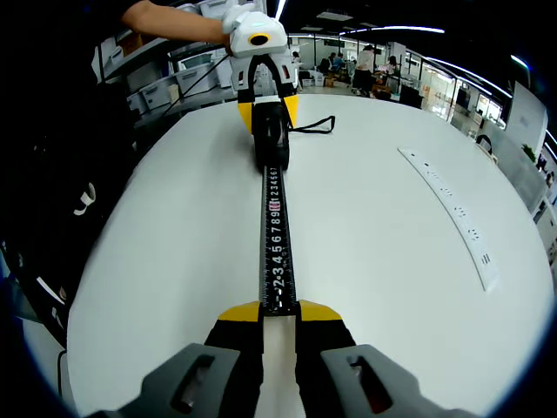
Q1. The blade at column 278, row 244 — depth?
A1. 15.6 centimetres

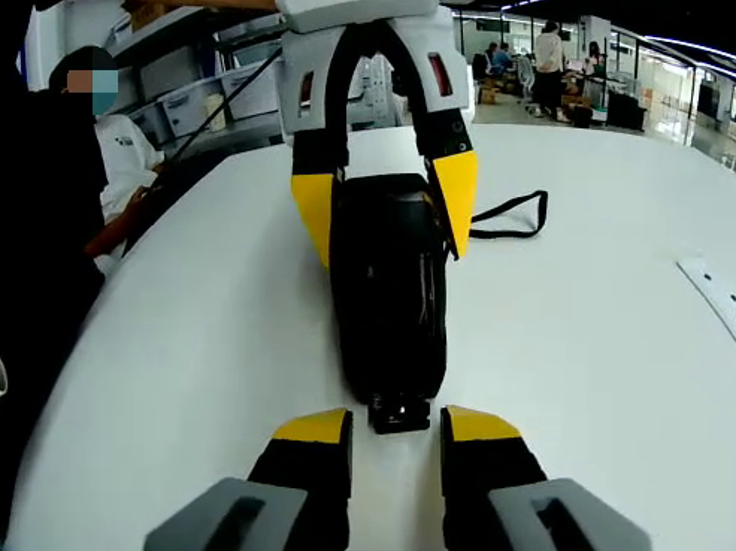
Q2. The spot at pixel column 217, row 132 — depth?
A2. 109.0 centimetres

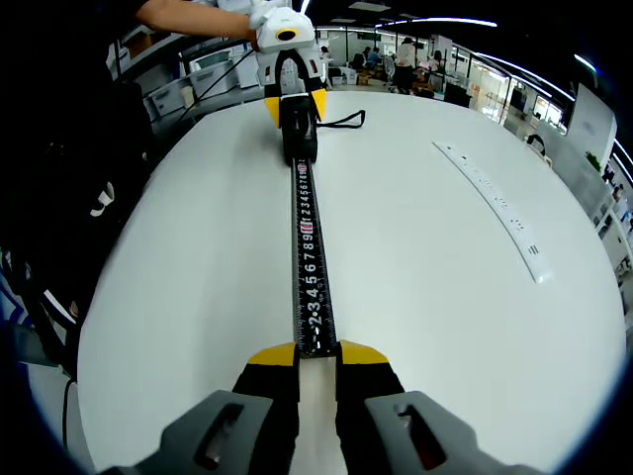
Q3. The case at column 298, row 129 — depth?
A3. 22.2 centimetres

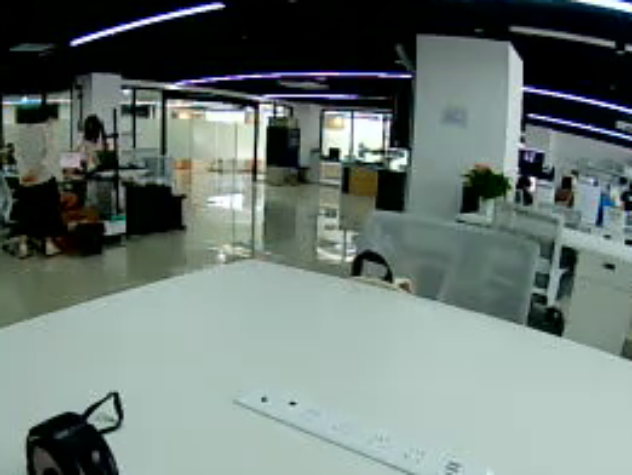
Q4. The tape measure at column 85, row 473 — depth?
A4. 30.7 centimetres

